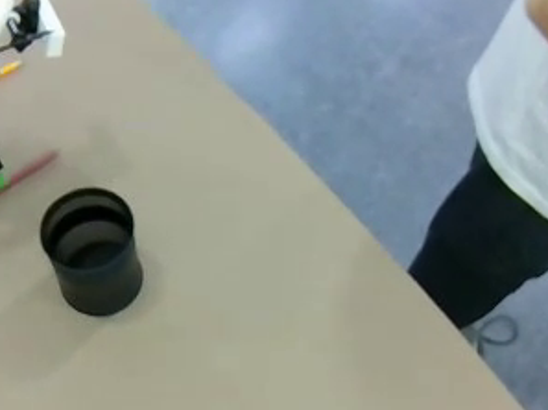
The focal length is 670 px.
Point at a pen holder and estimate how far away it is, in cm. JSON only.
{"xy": [89, 226], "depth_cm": 60.7}
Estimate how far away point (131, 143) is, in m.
0.721
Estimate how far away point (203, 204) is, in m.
0.686
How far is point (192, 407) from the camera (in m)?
0.599
